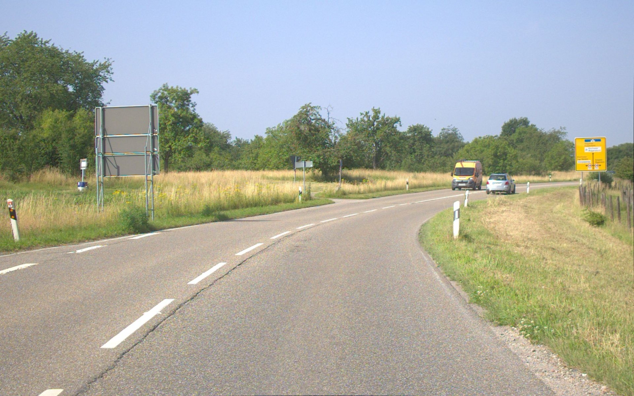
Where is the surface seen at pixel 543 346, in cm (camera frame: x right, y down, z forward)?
(201, 134, 999)

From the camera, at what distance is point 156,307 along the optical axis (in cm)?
1298

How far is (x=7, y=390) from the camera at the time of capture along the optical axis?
7.98 metres

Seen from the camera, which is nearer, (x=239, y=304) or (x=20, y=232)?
(x=239, y=304)

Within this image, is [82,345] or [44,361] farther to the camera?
[82,345]

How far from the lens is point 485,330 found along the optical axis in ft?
37.1

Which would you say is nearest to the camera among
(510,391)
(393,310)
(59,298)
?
(510,391)

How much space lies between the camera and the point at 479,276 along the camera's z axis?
15967mm

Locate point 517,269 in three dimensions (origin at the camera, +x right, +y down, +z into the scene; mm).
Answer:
(3111, 1146, 17398)

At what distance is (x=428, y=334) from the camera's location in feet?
36.0

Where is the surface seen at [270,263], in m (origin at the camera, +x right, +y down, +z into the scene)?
(-0.77, 1.20, 19.51)

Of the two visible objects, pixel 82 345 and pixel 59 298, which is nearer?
pixel 82 345

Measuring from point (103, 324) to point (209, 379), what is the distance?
131 inches

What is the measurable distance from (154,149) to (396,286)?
24086mm

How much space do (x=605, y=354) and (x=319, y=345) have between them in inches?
103

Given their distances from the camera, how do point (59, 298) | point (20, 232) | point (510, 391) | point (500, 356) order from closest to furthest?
point (510, 391), point (500, 356), point (59, 298), point (20, 232)

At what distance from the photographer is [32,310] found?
12672 mm

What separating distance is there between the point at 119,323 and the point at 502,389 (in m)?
4.78

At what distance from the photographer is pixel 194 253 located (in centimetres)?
2191

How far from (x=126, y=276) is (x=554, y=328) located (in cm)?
836

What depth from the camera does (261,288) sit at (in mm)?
15358

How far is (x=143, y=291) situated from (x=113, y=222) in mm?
19474

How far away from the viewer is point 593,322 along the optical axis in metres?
10.7
